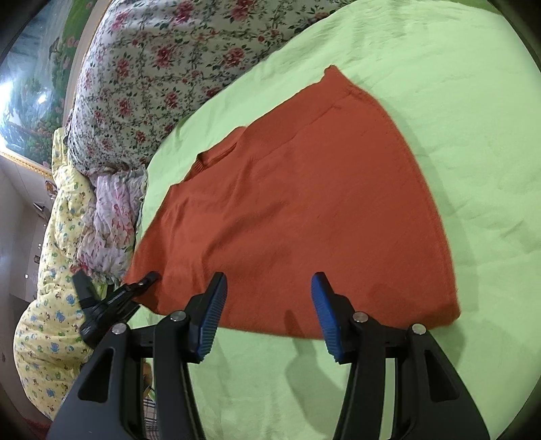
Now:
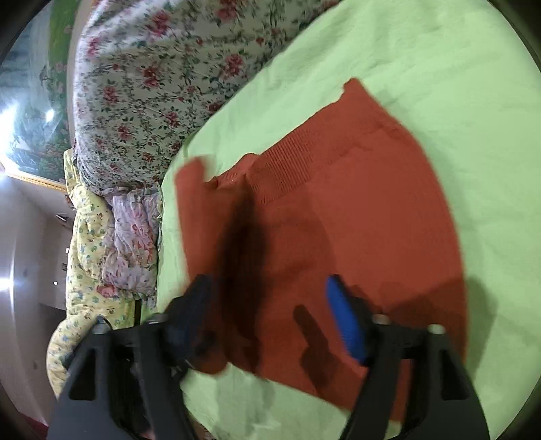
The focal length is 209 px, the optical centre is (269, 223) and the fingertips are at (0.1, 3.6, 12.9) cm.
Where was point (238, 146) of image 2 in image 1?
[230, 122]
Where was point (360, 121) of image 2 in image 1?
[335, 91]
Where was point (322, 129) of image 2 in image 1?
[305, 98]
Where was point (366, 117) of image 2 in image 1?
[340, 88]
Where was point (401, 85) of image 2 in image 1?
[369, 71]
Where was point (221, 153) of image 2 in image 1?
[213, 130]
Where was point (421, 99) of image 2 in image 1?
[383, 79]
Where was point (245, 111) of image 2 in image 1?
[240, 94]
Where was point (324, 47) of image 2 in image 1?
[313, 47]
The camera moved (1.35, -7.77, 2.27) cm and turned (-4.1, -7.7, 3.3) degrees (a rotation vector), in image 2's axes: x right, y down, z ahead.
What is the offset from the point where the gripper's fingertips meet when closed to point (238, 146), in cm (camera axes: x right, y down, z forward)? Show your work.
Same point in image 1: (230, 122)
Lens distortion: too large to triangulate
Depth by eye ≈ 29.8 cm
Right of the camera ≈ -4.6 cm
Down from the camera ≈ -11.5 cm
From the fingertips = (right, down, depth) - fingertips = (-4.6, -11.5, 29.8) - (0.1, 3.6, 12.9) = (-4.7, -15.1, 16.9) cm
Between the fingers? no
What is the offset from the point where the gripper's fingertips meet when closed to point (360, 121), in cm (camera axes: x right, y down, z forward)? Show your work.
Same point in image 1: (335, 91)
Lens distortion: too large to triangulate
Depth by eye ≈ 14.0 cm
Right of the camera ≈ 7.2 cm
Down from the camera ≈ -8.1 cm
From the fingertips = (right, down, depth) - fingertips = (7.2, -8.1, 14.0) - (0.1, 3.6, 12.9) = (7.1, -11.7, 1.1) cm
Between the fingers? no
